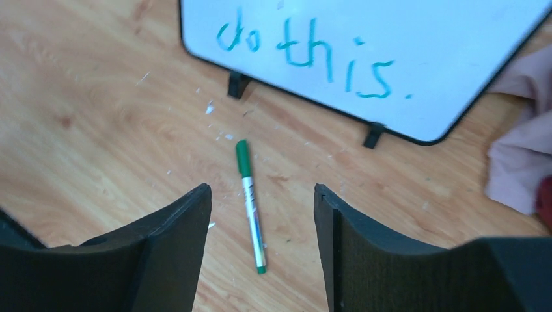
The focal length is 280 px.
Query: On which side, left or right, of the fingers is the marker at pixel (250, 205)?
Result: Left.
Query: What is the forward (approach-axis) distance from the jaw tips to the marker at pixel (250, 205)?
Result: 0.068 m.
